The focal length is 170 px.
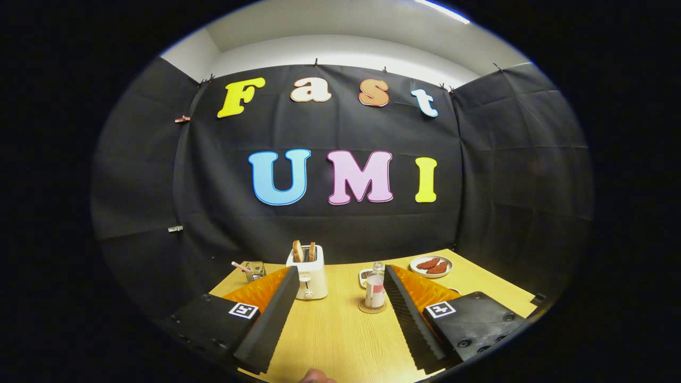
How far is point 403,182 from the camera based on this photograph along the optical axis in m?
0.937

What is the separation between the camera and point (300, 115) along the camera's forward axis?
810 mm

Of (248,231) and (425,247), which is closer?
(248,231)

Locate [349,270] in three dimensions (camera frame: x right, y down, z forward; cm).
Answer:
(2.4, 37.5, 73.1)

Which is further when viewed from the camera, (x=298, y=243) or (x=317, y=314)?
(x=298, y=243)

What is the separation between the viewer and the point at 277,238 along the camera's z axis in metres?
0.810

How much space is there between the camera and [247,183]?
0.770 m

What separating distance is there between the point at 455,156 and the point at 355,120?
2.479 ft

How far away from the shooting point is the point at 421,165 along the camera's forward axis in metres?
0.960

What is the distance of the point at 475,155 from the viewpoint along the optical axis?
0.933 meters

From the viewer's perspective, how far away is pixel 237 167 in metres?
0.755

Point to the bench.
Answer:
(340, 330)

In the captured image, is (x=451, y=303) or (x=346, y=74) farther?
(x=346, y=74)

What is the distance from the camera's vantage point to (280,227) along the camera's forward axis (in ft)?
2.665

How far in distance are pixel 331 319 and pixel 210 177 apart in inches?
36.10

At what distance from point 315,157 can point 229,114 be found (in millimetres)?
615

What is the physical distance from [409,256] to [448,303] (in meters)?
1.023

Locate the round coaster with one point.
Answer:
(372, 307)

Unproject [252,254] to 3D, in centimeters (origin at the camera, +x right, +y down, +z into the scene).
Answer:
(-48.0, 33.4, 78.1)
